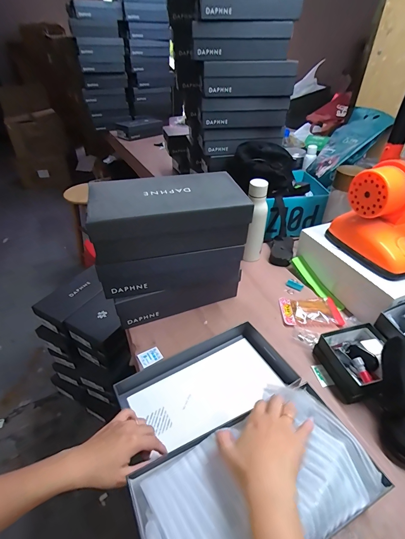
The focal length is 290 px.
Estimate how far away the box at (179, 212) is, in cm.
58.3
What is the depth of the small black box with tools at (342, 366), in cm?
55.8
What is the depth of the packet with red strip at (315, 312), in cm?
69.7
